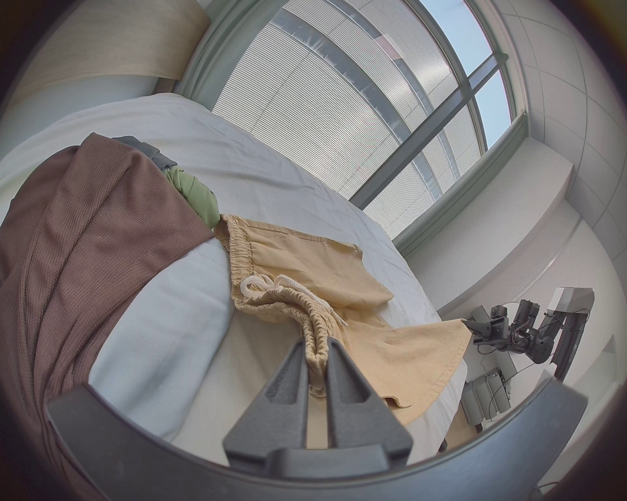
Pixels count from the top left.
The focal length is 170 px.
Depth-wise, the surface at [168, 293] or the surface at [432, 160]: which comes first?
The surface at [168, 293]
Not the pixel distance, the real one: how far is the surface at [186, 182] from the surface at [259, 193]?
9.3 inches
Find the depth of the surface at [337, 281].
13.6 inches
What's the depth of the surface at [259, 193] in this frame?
16.9 inches
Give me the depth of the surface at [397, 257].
45.5 inches
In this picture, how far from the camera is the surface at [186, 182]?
8.0 inches
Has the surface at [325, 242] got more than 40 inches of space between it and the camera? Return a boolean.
False
